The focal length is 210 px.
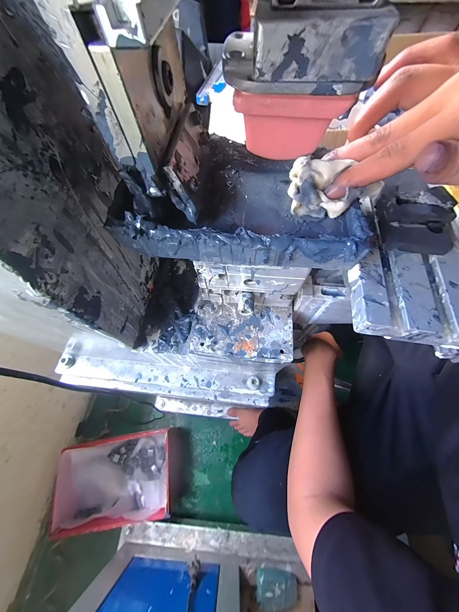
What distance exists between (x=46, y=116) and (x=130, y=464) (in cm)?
100.6

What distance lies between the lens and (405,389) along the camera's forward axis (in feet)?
1.314

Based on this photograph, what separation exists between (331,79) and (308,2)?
0.096 ft

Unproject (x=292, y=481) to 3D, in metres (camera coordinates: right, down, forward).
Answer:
(0.090, 0.253, 0.306)

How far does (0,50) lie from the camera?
10.1 cm

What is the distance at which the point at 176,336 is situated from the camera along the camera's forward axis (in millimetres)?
272

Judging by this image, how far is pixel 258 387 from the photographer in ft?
1.057

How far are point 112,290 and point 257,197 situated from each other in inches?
6.26

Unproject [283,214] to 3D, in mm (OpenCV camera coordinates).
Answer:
(45, -76, 176)

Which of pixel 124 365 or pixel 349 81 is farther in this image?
pixel 124 365

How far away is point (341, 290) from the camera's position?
0.229 metres

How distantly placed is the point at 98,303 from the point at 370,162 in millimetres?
239

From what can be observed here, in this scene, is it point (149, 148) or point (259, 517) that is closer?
point (149, 148)

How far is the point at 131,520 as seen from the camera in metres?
0.684

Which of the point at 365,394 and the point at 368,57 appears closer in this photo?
the point at 368,57

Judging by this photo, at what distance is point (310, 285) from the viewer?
229mm

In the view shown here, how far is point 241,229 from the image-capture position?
5.95 inches

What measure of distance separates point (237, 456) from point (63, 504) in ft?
2.014

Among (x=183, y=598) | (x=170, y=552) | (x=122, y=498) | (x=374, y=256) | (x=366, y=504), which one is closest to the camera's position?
(x=374, y=256)

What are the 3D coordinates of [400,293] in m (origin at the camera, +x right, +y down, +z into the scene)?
(0.138, -0.010, 0.172)

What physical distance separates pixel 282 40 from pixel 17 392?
87.8cm

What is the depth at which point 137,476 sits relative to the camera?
2.511 ft

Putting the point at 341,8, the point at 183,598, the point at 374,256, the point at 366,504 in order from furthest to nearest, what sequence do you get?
the point at 183,598 > the point at 366,504 > the point at 374,256 > the point at 341,8
